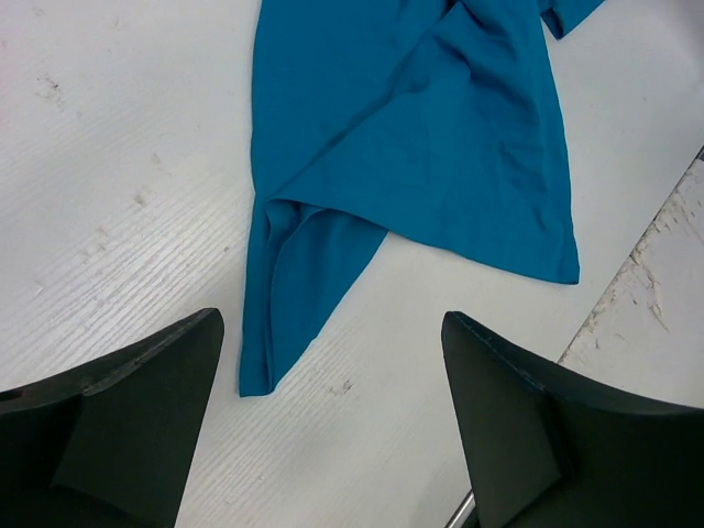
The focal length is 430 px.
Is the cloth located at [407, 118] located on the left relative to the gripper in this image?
Nope
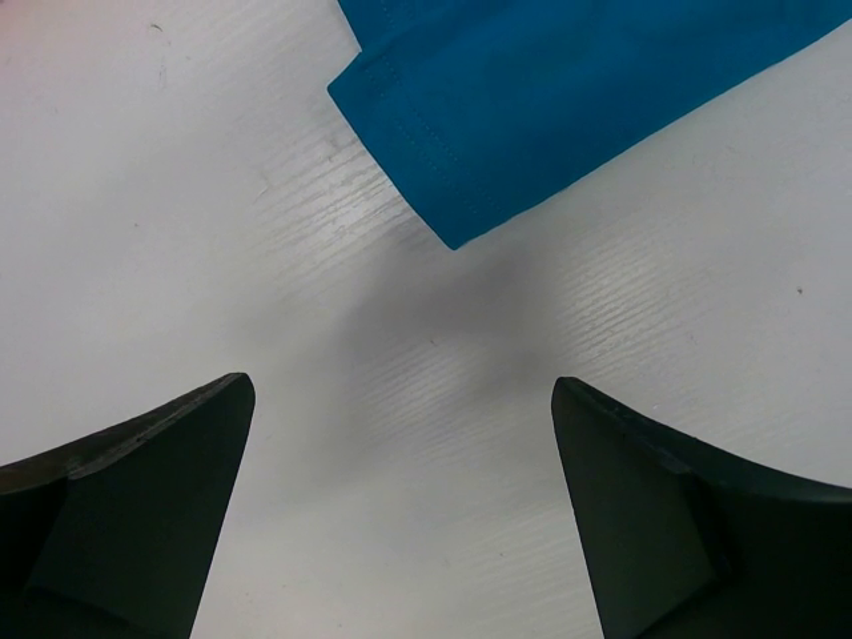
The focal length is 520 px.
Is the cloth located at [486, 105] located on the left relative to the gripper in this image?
Nope
